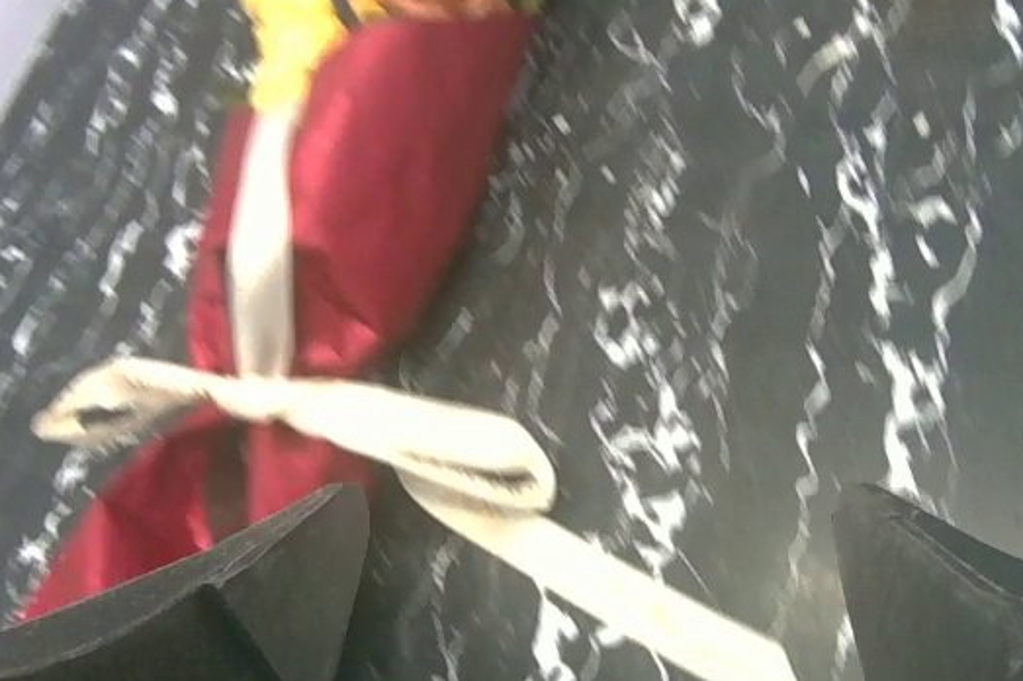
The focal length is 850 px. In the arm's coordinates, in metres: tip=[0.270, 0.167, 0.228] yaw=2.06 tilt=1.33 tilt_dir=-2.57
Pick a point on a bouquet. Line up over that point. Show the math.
Bouquet: pixel (362, 132)
Going straight down, the gripper lands at: (774, 657)
Error right in the image: about -0.144 m
Error up in the image: about 0.222 m
Image right, in the arm's axes = (cos(yaw), sin(yaw)) = (cos(2.06), sin(2.06)) = (-0.470, 0.883)
Image up, in the arm's axes = (-sin(yaw), cos(yaw)) = (-0.883, -0.470)
Move = error right * image right + error up * image up = -0.144 * (-0.470, 0.883) + 0.222 * (-0.883, -0.470) = (-0.128, -0.231) m
New position = tip + move = (0.270, 0.167) + (-0.128, -0.231) = (0.142, -0.064) m
Length of the move = sqrt((-0.128)^2 + (-0.231)^2) = 0.264 m
Already lined up (within 0.02 m)? 0.264 >= 0.02, so no
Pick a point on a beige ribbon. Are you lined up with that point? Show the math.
Beige ribbon: pixel (466, 458)
Going straight down, the gripper lands at: (774, 657)
Error right in the image: about -0.121 m
Error up in the image: about 0.088 m
Image right, in the arm's axes = (cos(yaw), sin(yaw)) = (cos(2.06), sin(2.06)) = (-0.470, 0.883)
Image up, in the arm's axes = (-sin(yaw), cos(yaw)) = (-0.883, -0.470)
Move = error right * image right + error up * image up = -0.121 * (-0.470, 0.883) + 0.088 * (-0.883, -0.470) = (-0.021, -0.148) m
New position = tip + move = (0.270, 0.167) + (-0.021, -0.148) = (0.249, 0.019) m
Length of the move = sqrt((-0.021)^2 + (-0.148)^2) = 0.149 m
Lined up (within 0.02 m)? 0.149 >= 0.02, so no
